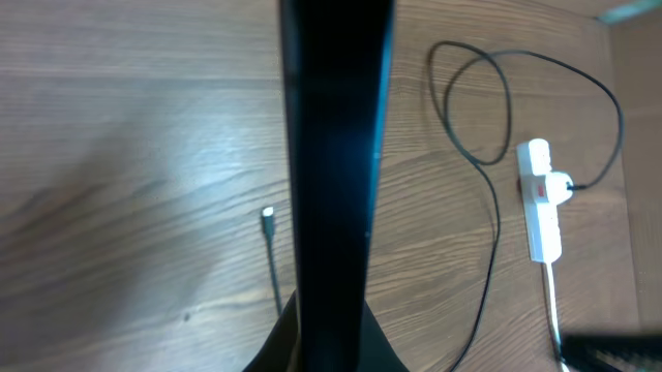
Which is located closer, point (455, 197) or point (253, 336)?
point (253, 336)

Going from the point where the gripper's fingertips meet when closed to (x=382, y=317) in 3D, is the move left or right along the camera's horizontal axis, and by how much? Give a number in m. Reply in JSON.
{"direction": "right", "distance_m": 0.063}

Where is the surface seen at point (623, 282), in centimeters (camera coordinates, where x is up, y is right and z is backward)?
(-21.4, 64.9, -74.2)

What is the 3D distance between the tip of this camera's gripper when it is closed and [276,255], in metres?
0.26

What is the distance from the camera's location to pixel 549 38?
2.069 feet

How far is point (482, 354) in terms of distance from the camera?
1.646ft

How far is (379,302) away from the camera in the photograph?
41.2cm

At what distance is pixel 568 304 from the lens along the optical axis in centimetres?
62.5

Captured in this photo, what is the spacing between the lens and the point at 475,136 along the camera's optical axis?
1.678 feet

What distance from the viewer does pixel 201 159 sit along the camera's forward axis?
0.32 m

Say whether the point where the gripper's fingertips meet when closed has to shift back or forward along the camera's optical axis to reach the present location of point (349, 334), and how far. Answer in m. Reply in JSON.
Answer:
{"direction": "back", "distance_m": 0.033}

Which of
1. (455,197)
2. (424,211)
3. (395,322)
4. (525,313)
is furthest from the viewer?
(525,313)

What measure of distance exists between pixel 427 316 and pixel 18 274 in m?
0.43

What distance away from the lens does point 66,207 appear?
26.6 centimetres

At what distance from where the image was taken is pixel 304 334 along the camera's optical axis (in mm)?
62

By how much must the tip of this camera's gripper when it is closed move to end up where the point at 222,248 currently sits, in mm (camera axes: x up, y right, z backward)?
(-26, -104, -228)

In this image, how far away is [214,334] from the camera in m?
0.32

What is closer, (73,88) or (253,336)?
(73,88)

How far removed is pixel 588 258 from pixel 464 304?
1.211 ft

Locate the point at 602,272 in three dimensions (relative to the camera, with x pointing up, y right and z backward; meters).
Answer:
(-0.179, 0.565, -0.695)

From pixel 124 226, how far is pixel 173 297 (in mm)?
75

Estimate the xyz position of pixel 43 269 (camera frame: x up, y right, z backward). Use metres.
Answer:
(-0.064, -0.223, -0.257)

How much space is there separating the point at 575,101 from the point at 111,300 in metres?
0.82

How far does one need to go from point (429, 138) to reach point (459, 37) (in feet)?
0.57

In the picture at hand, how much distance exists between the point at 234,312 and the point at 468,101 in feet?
1.42

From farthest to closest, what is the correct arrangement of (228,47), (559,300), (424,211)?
(559,300) → (424,211) → (228,47)

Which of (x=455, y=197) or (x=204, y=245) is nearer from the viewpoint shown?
(x=204, y=245)
